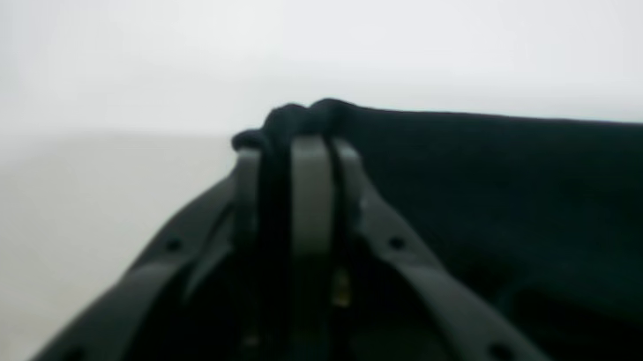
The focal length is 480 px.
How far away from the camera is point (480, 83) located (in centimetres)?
18.5

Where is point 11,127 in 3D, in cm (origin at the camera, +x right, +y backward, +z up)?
(-14.3, -21.2, 2.5)

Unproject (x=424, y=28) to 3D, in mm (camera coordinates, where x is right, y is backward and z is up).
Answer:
(40, -191, 59)

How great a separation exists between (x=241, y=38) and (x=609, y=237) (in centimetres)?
15.5

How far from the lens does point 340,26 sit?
19.7cm

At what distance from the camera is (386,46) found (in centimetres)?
19.3

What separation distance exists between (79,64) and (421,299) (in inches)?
7.83

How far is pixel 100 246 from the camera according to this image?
0.205 metres

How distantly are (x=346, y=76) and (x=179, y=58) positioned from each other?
7.4cm

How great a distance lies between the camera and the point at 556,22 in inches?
7.18

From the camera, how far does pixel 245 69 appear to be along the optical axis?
20.3 centimetres

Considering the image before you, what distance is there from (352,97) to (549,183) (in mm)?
78

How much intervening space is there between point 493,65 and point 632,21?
49 mm

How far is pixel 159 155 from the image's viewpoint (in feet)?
0.672

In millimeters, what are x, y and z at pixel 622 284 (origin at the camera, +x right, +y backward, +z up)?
(92, -152, -32)

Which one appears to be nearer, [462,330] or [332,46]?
[462,330]

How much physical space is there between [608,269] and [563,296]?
0.016 meters

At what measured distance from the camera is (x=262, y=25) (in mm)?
203

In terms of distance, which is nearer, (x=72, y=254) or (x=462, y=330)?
(x=462, y=330)

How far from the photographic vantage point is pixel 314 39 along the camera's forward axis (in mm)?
199

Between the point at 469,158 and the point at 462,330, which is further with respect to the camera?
the point at 469,158
